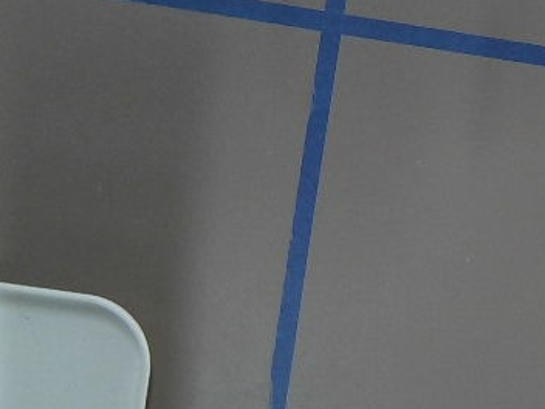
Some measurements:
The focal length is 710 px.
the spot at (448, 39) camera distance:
352 mm.
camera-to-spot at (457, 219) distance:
359 mm.
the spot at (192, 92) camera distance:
359 mm.
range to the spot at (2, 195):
366 mm.
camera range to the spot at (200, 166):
362 mm.
